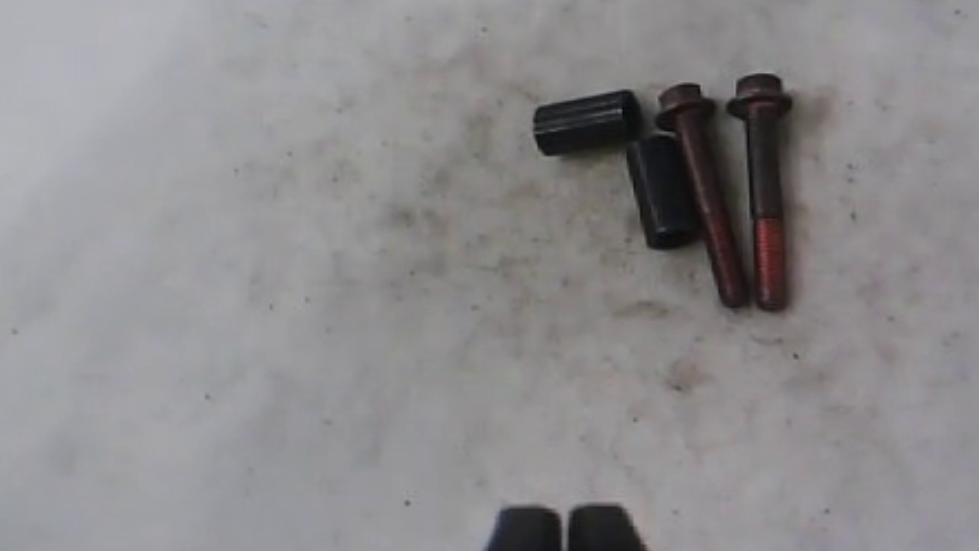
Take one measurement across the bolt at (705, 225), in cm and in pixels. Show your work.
Actual span ≈ 7.1 cm
Edge pixels: (680, 86), (720, 301)
Span in the image = √((720 - 680)² + (301 - 86)²) = 219 px
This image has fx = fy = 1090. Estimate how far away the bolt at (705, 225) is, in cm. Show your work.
Depth = focal length · actual span / span in the image = 1090 · 7.1 / 219 = 35.3 cm
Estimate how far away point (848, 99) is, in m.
0.34
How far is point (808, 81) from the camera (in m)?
0.35
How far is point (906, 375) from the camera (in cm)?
31.4
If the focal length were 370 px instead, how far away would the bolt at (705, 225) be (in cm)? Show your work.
Depth = focal length · actual span / span in the image = 370 · 7.1 / 219 = 12.0 cm
